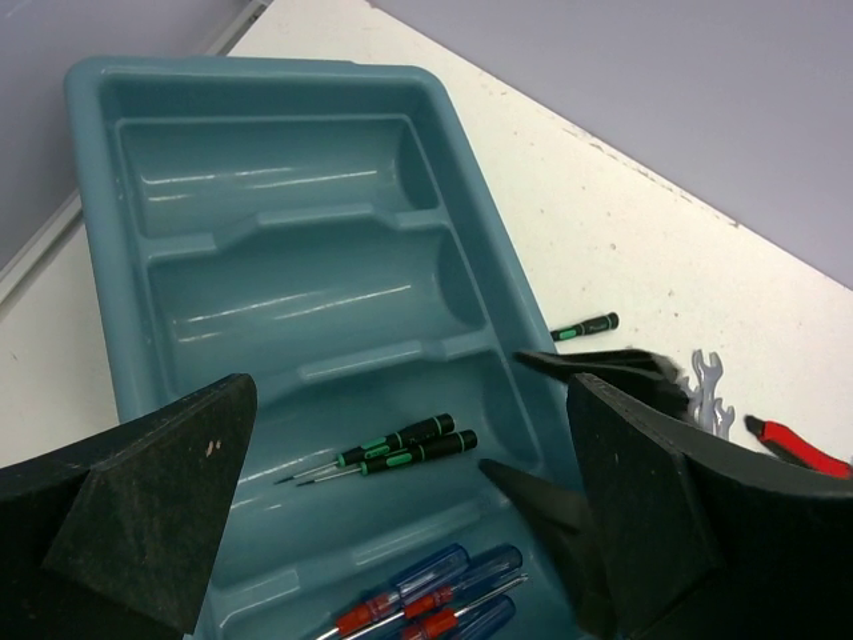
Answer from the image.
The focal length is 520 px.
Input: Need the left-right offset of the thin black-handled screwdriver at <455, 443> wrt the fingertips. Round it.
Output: That's 1 inch to the right.
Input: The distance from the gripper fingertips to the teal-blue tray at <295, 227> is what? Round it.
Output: I estimate 11 inches.
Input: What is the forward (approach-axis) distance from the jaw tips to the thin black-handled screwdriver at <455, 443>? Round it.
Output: Approx. 4 inches.
